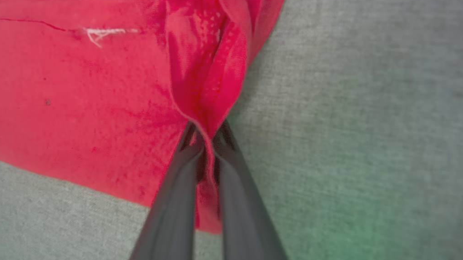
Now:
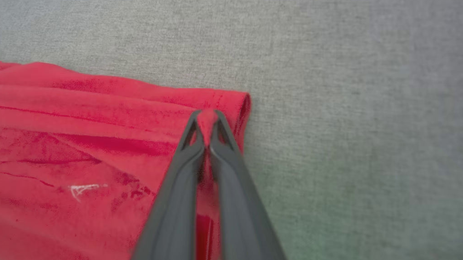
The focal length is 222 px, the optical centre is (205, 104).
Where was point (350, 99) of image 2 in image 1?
[447, 105]
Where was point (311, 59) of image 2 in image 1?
[387, 30]
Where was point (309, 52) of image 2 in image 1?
[386, 18]
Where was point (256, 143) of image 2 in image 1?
[290, 169]
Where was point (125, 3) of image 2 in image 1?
out of view
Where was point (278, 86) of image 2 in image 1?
[327, 80]
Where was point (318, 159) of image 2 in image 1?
[382, 196]
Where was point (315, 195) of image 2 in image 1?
[371, 242]
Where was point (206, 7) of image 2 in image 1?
out of view
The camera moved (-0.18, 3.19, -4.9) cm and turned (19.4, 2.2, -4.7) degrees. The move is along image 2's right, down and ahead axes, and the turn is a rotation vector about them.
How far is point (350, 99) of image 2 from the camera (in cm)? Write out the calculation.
In image 1: (447, 105)
Lens distortion: too large to triangulate
Estimated depth ≈ 11.4 cm
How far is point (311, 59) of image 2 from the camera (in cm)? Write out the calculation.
In image 1: (387, 30)
Lens distortion: too large to triangulate
Estimated depth ≈ 12.7 cm
